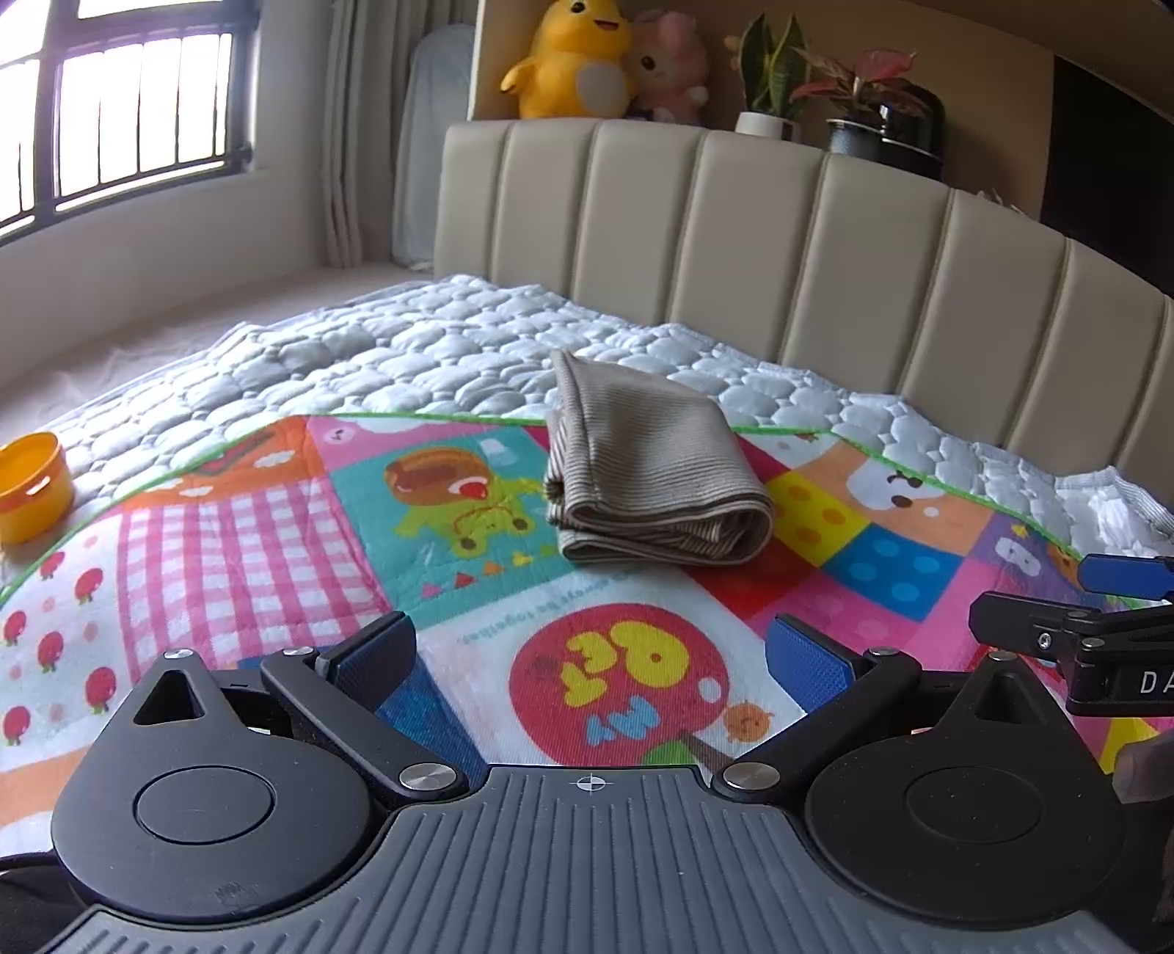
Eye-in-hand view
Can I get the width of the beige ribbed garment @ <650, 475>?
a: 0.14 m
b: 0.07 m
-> a
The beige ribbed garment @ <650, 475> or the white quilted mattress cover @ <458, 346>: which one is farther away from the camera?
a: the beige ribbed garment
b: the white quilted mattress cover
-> b
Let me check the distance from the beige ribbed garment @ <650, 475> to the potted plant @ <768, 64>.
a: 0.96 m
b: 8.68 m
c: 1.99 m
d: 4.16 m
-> a
